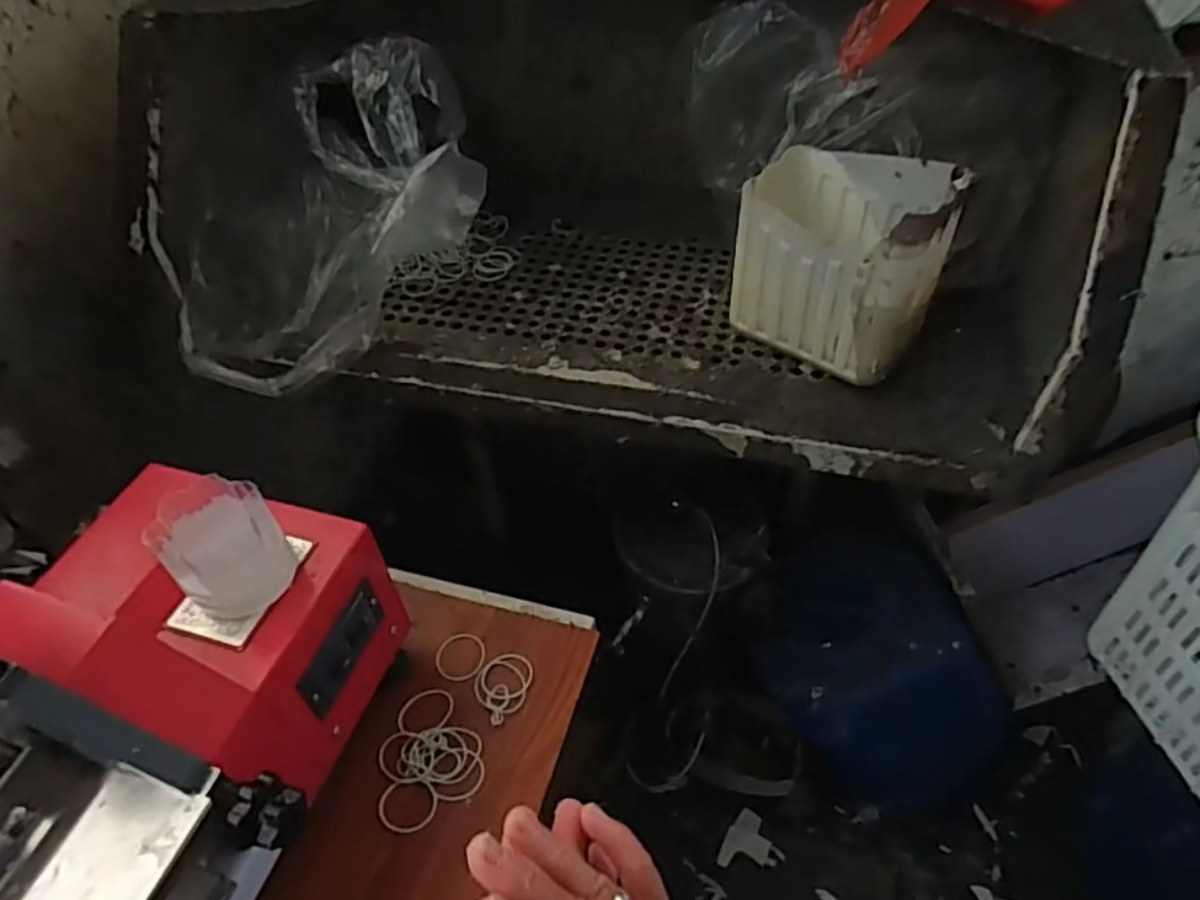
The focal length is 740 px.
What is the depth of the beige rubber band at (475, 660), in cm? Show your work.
Edges: (434, 657), (486, 657)
Real size ~ 5.0 cm
Apparent size = 486 - 434 = 52 px
Depth = focal length * real size / apparent size = 740 * 5.0 / 52 = 71.2 cm
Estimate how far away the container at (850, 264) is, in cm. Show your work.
Edges: (913, 158), (840, 380)
Real size ~ 24.7 cm
Apparent size = sqrt((913 - 840)**2 + (380 - 158)**2) = 234 px
Depth = focal length * real size / apparent size = 740 * 24.7 / 234 = 78.1 cm
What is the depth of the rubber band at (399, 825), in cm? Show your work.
Edges: (376, 807), (439, 807)
Real size ~ 5.4 cm
Apparent size = 439 - 376 = 63 px
Depth = focal length * real size / apparent size = 740 * 5.4 / 63 = 63.4 cm
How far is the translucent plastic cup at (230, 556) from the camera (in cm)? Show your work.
Edges: (172, 493), (264, 611)
Real size ~ 10.8 cm
Apparent size = sqrt((264 - 172)**2 + (611 - 493)**2) = 150 px
Depth = focal length * real size / apparent size = 740 * 10.8 / 150 = 53.3 cm
